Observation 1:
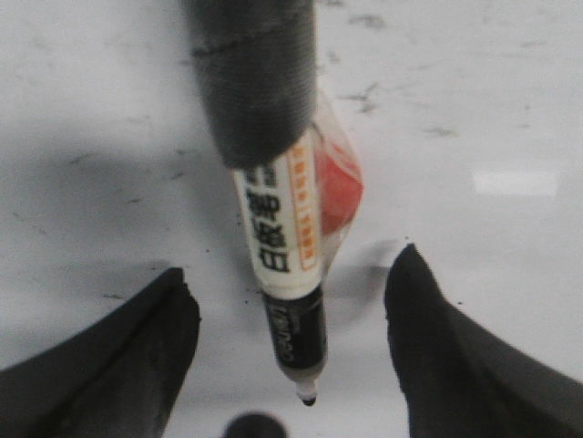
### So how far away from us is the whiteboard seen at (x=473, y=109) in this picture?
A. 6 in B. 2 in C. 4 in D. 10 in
C

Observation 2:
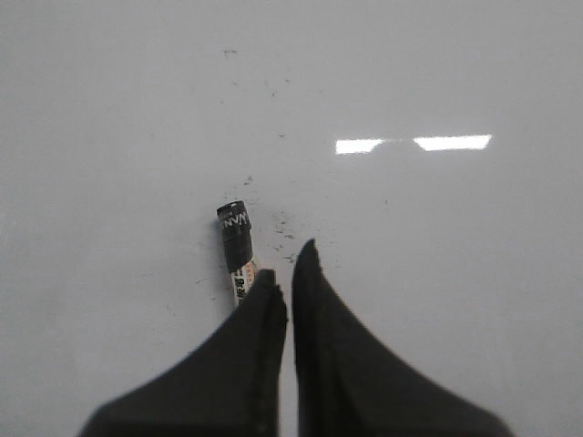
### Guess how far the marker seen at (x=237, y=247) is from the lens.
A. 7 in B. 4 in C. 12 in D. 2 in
C

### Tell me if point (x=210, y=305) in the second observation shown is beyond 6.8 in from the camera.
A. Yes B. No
A

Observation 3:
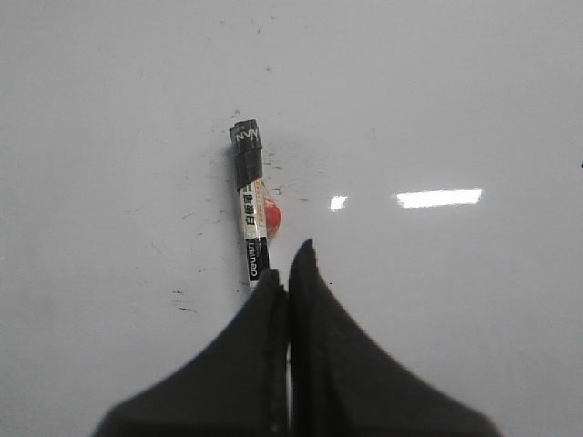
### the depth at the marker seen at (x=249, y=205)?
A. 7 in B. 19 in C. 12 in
C

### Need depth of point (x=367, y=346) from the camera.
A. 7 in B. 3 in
B

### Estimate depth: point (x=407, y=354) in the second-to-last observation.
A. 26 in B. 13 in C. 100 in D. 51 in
B

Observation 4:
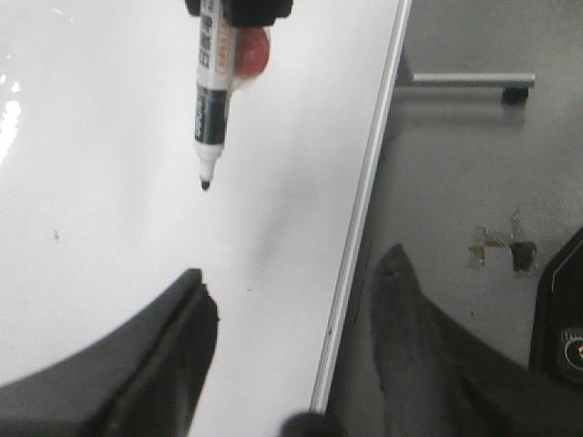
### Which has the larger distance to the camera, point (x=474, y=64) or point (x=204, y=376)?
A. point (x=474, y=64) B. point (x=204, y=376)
A

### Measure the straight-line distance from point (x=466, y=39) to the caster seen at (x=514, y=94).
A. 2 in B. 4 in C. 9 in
C

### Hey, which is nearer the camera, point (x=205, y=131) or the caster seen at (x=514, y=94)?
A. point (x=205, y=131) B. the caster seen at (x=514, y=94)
A

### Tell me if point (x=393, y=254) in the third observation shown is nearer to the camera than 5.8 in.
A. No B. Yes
A

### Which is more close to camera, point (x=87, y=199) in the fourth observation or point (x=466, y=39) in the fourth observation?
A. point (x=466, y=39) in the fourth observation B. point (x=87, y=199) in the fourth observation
B

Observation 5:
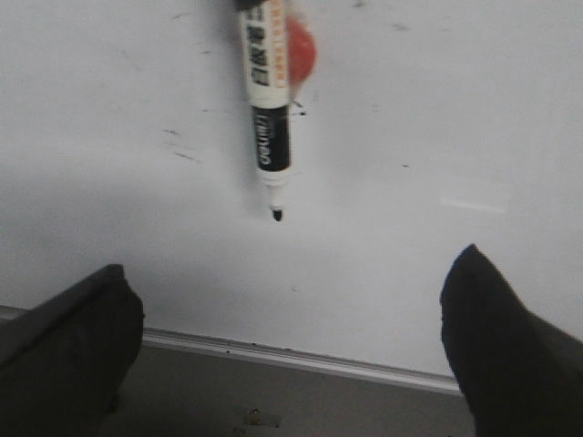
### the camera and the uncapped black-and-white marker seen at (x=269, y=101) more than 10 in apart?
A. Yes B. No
B

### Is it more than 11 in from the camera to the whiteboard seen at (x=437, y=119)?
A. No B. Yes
A

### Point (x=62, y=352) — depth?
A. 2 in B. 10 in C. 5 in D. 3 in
D

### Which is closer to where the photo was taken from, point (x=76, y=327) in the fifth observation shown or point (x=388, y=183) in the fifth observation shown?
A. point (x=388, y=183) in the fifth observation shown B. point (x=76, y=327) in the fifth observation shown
B

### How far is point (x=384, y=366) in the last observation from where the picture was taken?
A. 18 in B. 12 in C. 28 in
B

